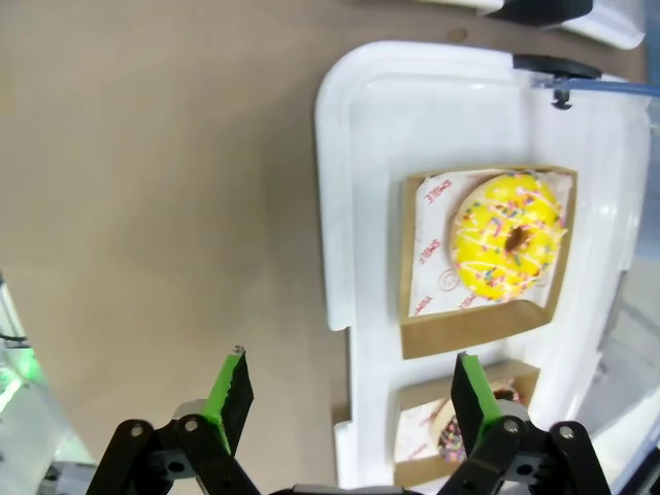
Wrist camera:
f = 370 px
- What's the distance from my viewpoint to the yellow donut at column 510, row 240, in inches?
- Looks like 9.9 inches.
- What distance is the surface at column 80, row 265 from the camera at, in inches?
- It's 8.7 inches away.
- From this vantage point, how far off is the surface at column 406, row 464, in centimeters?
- Estimated at 35.4 centimeters.
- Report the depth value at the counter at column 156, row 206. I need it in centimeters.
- Estimated at 21.9 centimeters.
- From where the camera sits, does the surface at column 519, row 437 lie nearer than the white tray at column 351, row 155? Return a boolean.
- True
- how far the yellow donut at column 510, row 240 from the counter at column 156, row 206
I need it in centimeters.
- It comes to 24.5 centimeters.
